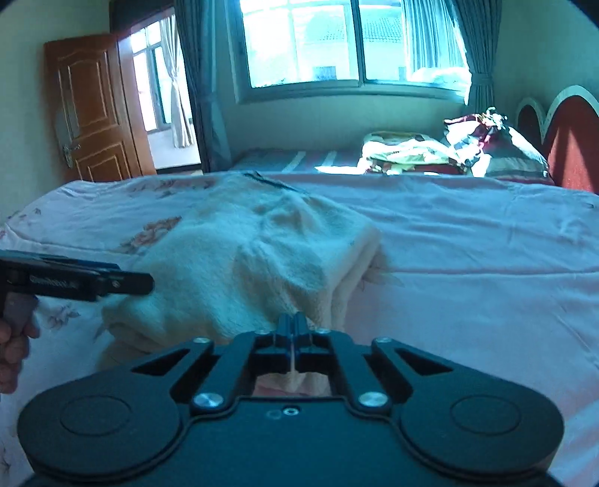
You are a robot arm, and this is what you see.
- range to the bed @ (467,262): 10.2 inches
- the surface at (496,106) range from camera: 51.1 inches
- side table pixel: Can't see any side table
